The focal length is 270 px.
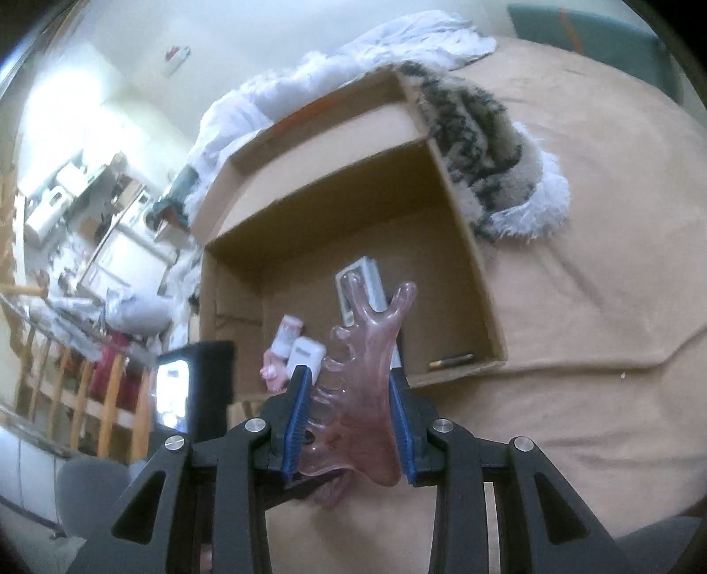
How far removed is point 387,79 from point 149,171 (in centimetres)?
334.0

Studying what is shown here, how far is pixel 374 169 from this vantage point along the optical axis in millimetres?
217

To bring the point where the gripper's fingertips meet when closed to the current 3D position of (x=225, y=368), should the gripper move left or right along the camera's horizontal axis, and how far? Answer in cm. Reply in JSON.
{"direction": "left", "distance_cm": 7.3}

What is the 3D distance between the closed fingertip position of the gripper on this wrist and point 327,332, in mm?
181

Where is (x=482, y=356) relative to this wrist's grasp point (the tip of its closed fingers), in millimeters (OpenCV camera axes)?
(118, 10, 96)

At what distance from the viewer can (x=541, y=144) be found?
291 mm

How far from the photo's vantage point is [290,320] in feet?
1.016

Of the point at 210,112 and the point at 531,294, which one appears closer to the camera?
the point at 531,294

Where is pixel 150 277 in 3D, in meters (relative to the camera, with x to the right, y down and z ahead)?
(-2.044, -0.288, 2.203)

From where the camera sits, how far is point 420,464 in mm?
64

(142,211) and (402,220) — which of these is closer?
(402,220)

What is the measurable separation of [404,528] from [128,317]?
79.20 inches

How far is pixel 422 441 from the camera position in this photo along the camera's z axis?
7.1cm

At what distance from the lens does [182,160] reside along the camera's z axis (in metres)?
2.660

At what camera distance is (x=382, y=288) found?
0.889 ft

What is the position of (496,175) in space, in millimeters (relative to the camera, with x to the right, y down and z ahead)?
(166, -149, 255)

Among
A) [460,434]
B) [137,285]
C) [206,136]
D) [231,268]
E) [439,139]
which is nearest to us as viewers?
[460,434]

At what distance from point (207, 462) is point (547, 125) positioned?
586 millimetres

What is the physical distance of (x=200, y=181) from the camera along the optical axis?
20.78 inches

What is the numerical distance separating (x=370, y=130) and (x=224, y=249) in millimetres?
218

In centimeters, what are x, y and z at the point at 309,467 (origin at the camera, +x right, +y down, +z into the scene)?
(-2.3, 8.8, 12.8)

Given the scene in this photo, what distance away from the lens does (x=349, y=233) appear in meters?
0.316

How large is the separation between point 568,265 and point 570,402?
0.138 metres

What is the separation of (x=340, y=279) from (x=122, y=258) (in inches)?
110.01

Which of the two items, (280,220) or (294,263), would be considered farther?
(294,263)

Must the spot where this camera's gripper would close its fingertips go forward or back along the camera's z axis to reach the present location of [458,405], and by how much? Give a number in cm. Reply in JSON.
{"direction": "forward", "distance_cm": 8.5}

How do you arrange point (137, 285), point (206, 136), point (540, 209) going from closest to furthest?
point (540, 209) < point (206, 136) < point (137, 285)
